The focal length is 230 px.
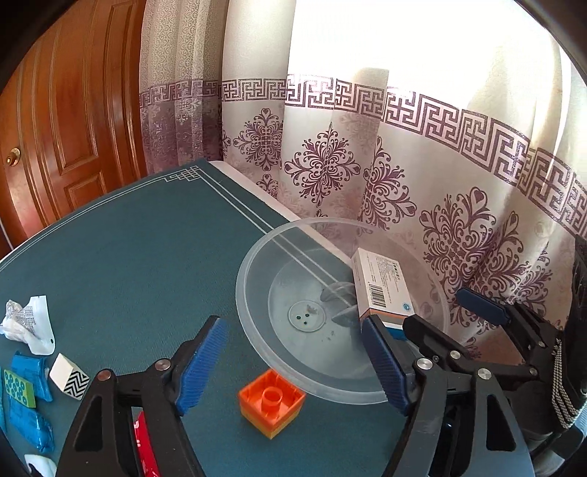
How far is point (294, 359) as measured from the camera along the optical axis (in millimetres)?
178

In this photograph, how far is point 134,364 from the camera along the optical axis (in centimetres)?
15.5

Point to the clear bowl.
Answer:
[257, 257]

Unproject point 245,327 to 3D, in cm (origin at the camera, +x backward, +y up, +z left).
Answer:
(-17.0, -5.5, 3.9)

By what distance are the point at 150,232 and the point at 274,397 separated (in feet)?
0.948

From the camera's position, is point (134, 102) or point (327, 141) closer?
point (327, 141)

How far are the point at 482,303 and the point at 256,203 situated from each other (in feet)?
1.112

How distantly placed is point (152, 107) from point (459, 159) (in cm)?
59.1

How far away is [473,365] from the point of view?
0.274 feet

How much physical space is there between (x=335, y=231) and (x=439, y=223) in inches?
5.36

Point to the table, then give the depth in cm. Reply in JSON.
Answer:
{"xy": [139, 250], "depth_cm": 25.8}

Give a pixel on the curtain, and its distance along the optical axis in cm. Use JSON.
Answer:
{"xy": [404, 165], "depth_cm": 22.8}

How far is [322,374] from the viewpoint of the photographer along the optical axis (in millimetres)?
177

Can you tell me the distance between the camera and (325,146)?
300 millimetres

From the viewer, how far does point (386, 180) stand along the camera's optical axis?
252 millimetres

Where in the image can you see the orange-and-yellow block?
[272,403]

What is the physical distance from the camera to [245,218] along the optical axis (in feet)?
1.076

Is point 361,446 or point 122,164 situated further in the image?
point 122,164

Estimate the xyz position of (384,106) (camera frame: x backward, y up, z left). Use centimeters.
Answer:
(-21.1, 18.1, -10.7)

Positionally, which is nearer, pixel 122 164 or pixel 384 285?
pixel 384 285

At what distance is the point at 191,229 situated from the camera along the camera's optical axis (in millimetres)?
297
